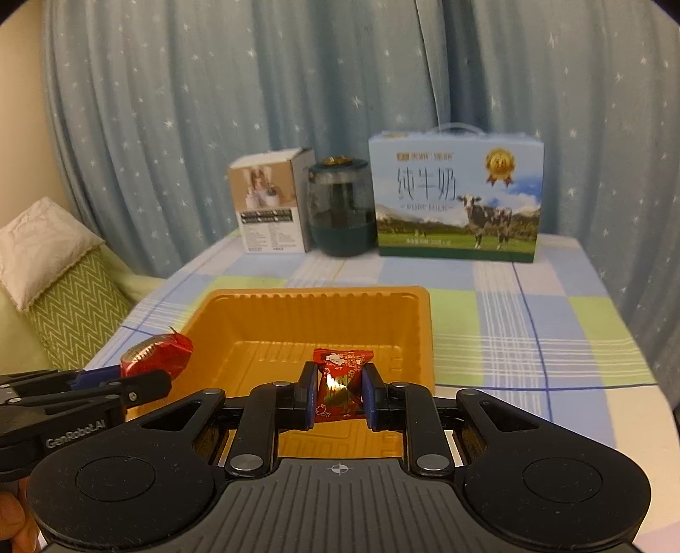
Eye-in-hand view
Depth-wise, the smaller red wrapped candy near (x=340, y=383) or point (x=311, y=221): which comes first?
The smaller red wrapped candy near (x=340, y=383).
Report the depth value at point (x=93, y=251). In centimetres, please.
About 90.6cm.
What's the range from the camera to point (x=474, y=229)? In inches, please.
About 18.4in.
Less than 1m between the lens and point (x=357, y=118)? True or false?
True.
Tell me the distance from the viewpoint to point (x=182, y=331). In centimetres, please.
About 32.9cm.
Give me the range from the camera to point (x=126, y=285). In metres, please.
About 1.029m.
